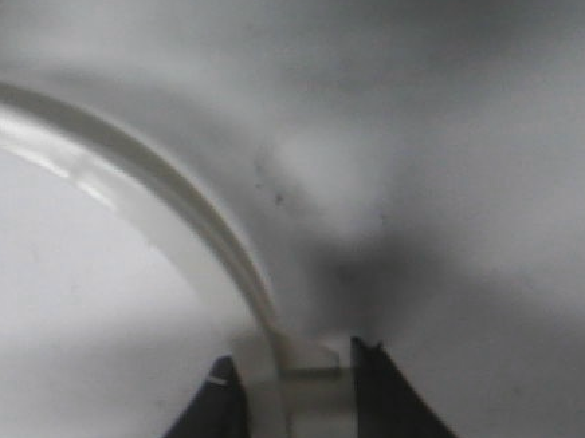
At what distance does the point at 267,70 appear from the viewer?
0.418 feet

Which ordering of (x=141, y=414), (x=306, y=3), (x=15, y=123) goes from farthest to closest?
(x=141, y=414) → (x=306, y=3) → (x=15, y=123)

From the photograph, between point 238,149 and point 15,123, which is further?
point 238,149

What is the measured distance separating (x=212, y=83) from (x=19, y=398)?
3.21 inches

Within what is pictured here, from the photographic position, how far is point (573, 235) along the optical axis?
131 millimetres

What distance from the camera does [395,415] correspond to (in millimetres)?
89

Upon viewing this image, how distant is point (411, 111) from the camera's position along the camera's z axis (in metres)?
0.13

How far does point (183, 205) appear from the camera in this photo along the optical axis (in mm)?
107

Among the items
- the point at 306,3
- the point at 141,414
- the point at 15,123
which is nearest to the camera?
the point at 15,123

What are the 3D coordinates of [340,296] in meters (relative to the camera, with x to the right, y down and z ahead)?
(0.010, 0.016, 0.137)

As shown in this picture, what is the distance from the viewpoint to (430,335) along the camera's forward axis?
0.452 ft

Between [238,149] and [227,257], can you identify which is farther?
[238,149]

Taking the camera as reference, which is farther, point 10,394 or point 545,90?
point 10,394

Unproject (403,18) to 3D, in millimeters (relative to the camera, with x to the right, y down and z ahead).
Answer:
(21, -38, 124)

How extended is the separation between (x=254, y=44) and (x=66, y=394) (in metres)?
0.09

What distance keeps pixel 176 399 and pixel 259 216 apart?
4.5 cm

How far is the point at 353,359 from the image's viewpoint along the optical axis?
0.432ft

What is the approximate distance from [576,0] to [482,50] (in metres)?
0.02

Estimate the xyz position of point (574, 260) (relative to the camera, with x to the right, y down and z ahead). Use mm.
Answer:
(56, 8, 133)

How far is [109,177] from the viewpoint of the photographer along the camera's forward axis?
10.0 cm

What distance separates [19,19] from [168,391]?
3.21 inches

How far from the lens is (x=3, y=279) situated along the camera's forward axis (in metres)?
0.14
